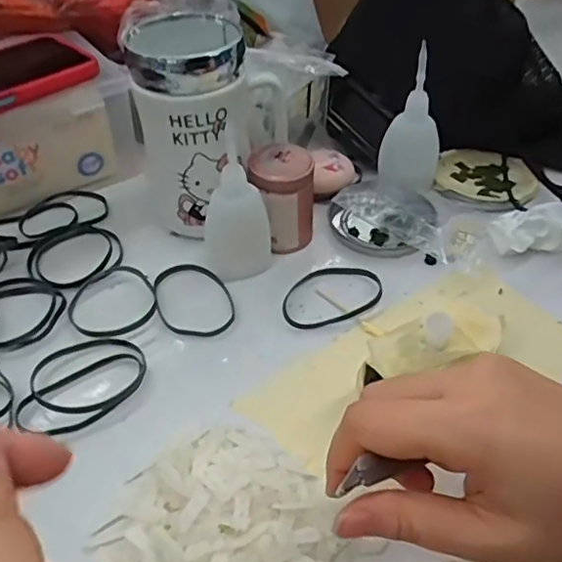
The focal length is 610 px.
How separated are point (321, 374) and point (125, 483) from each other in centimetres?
12.4

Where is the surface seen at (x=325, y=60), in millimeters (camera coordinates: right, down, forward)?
(36, -179, 495)

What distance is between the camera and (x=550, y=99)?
0.51 meters

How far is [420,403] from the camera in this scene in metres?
0.23

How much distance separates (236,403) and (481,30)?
1.278ft

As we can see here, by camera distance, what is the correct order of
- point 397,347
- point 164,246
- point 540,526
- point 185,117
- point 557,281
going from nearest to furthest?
1. point 540,526
2. point 397,347
3. point 185,117
4. point 557,281
5. point 164,246

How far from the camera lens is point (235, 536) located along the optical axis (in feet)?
0.90

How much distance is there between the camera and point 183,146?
1.302 feet

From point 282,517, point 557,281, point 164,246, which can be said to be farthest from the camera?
point 164,246

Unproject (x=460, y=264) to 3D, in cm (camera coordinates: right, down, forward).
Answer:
(12.4, -1.1, 42.2)

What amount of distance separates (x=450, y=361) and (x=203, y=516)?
147 millimetres

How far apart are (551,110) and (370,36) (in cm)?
18.7

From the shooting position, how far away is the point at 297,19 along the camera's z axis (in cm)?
57.3

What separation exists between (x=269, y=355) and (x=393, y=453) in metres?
0.16

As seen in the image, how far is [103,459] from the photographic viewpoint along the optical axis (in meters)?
0.32

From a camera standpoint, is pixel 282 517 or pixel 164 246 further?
pixel 164 246

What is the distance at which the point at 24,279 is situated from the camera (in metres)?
0.42

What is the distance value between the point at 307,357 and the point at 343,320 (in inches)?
1.44

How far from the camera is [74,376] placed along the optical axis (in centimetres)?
35.5

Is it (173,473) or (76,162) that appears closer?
(173,473)

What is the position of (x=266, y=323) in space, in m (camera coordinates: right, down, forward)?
(-0.009, 0.027, 0.393)

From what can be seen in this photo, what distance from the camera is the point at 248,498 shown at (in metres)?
0.28
